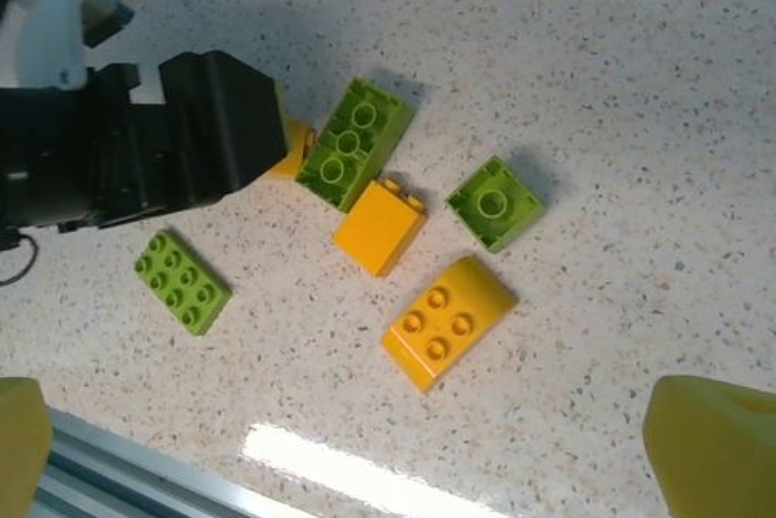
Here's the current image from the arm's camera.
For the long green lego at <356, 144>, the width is 4 centimeters.
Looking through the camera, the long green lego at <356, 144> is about 32 centimeters away.
